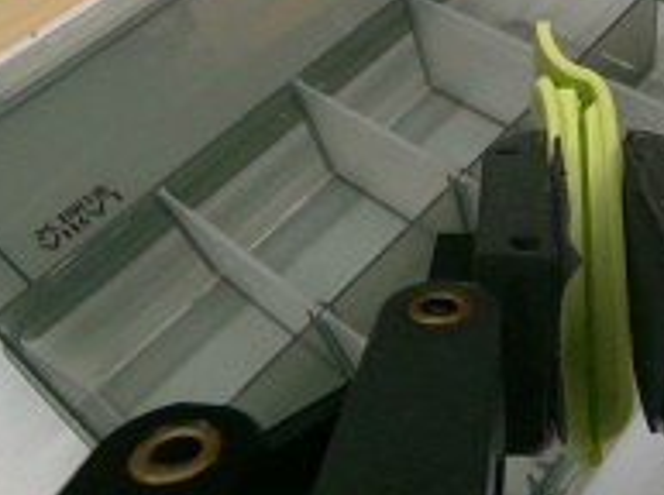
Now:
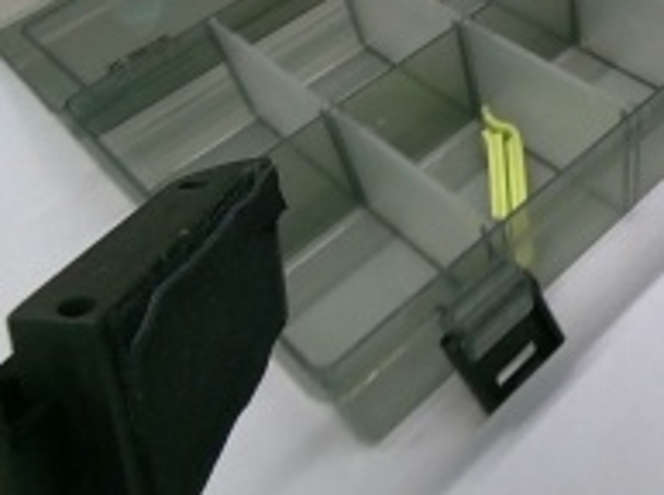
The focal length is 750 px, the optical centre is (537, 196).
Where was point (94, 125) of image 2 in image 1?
[28, 333]
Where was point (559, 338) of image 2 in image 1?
out of view
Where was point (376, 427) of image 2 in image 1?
out of view
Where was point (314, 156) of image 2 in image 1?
[305, 361]
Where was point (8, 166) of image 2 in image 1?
out of view
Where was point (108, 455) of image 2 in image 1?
on the gripper
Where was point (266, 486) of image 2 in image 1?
out of view
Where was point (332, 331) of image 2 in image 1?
out of view
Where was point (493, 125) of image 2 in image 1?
hidden
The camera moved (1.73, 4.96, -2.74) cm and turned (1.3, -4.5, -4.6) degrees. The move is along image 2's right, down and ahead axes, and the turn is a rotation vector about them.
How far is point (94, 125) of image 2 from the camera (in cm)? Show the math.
In image 1: (28, 333)
Lens distortion: small
With the camera's turn undone = (28, 333) rotated by (-1.3, 4.5, 4.6) degrees = (99, 306)
Parallax in y = 306 - 125 = 181 px
Pixels from centre = 306 - 196 = 110 px
Depth = (focal length * move down - pixels from centre * move ahead) / parallax = (750 * 4.96 - 110 * (-2.74)) / 181 = (3720 - (-301.4)) / 181 = 4021.4 / 181 = 22.2 cm
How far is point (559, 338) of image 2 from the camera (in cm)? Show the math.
In image 1: out of view, so can't triangulate
Depth by eye: about 18.4 cm
